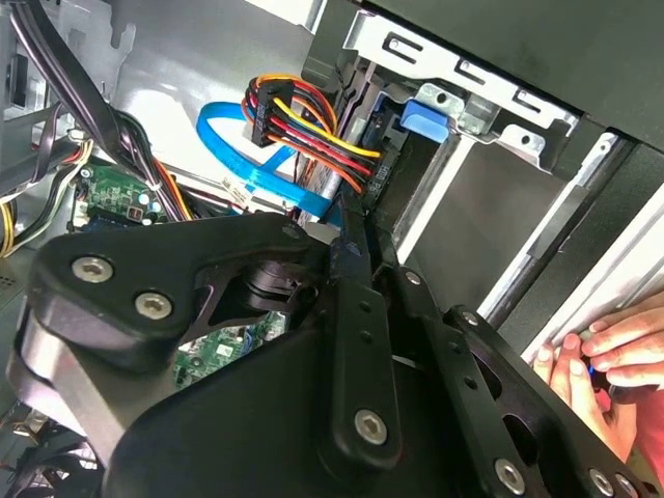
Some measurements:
Estimate how far the point at <537, 111> lies from the point at <520, 51> in the physical scene. Report lengths in centimetres. -> 2.2 cm
Depth to the point at <641, 350>, please. Report lengths in centimetres. -> 34.6 cm
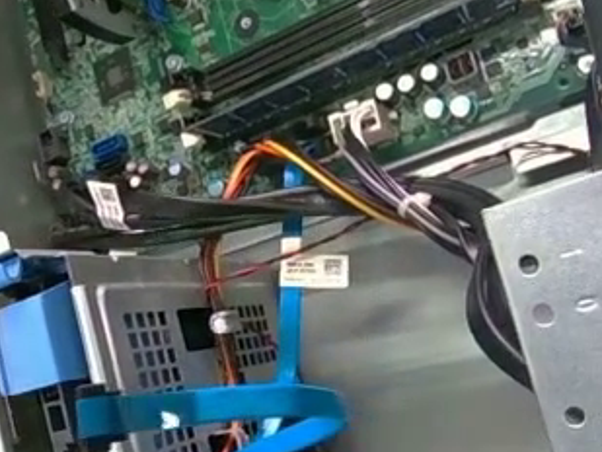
Estimate how far the point at <215, 133> lies from the point at <186, 147> in the physical scene. Report lengths in centimetres. -> 1.4 cm
Depth to the point at <10, 182>, please. Report lengths in centimetres. -> 35.3 cm
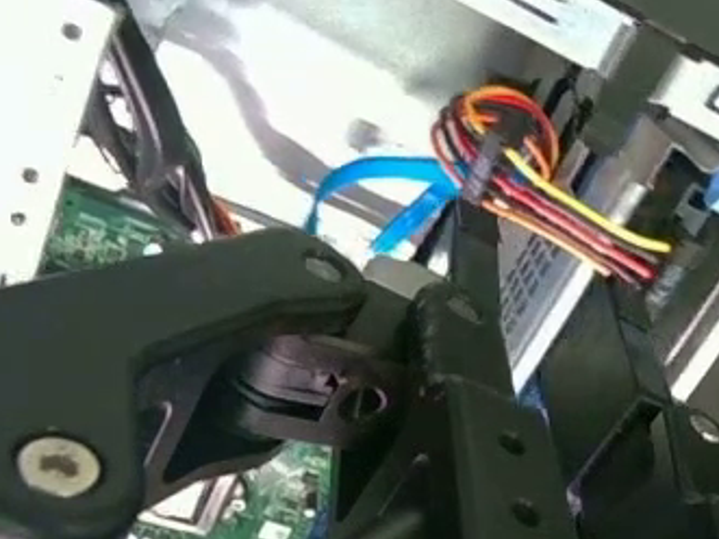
Estimate how far the point at <520, 511> lies from the point at <513, 307> in the physical scene. Report lengths in centimetres. -> 16.6 cm
Depth to the point at <641, 264>, please. Report lengths in centimetres. -> 19.5 cm
